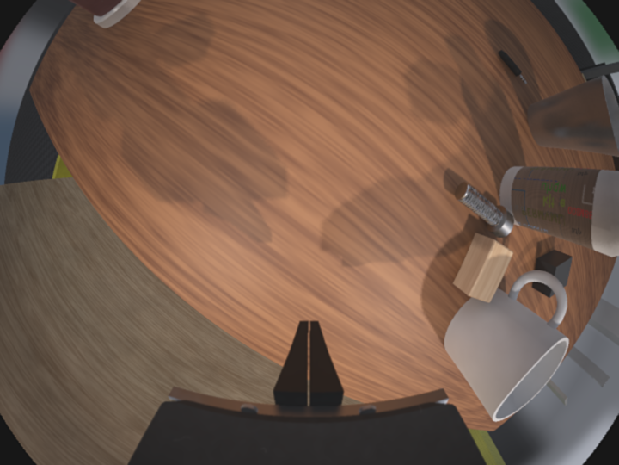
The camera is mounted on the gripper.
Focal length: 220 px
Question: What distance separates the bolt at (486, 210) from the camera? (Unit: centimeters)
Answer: ~13.3 cm

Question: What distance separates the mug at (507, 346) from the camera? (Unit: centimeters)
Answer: ~10.3 cm

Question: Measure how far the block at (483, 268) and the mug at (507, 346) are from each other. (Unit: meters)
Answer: ~0.066 m

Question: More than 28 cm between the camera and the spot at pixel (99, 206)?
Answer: no

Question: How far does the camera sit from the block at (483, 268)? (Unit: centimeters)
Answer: ~13.5 cm

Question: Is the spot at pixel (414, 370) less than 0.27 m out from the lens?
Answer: yes

